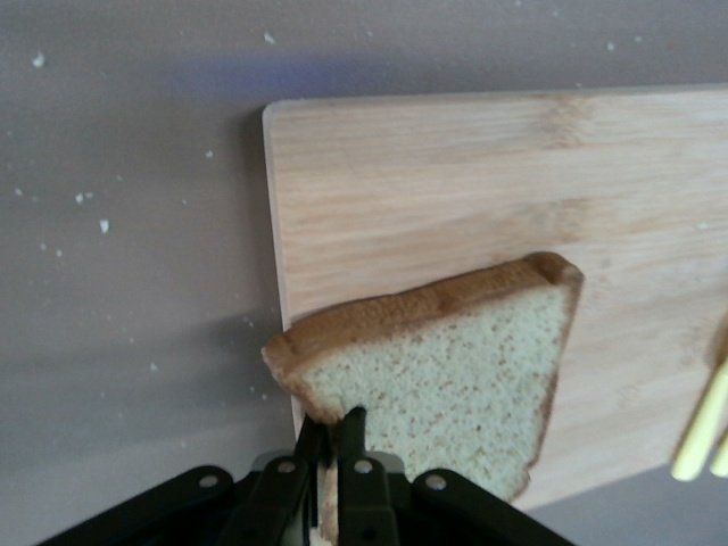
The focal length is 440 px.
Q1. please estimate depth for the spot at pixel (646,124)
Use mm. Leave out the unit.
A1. 154

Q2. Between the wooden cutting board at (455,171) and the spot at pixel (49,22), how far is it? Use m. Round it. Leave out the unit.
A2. 0.11

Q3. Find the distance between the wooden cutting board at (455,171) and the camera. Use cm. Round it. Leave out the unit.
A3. 14

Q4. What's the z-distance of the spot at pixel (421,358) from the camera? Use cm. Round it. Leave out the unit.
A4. 15

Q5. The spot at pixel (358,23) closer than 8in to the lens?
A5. yes

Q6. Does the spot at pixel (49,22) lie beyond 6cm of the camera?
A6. yes

